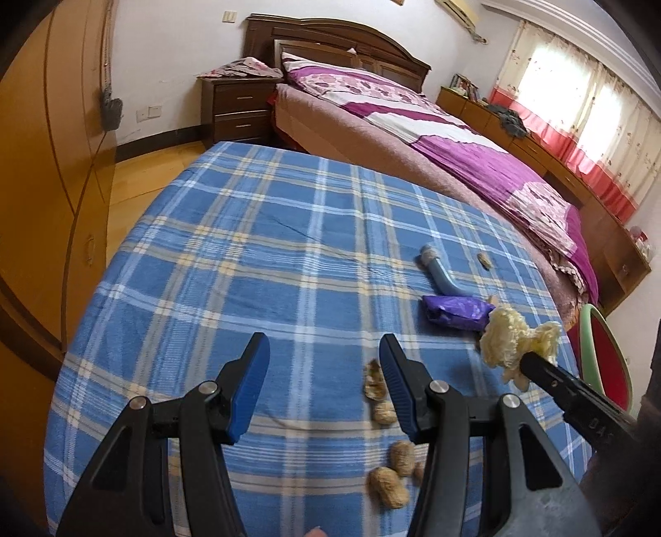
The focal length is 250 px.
The spot at (324, 237) appears at a camera distance of 244 millimetres.
Depth comparison of the spot at (395, 270) and the spot at (206, 117): the farther is the spot at (206, 117).
The spot at (241, 66) is at a depth of 1115 millimetres.
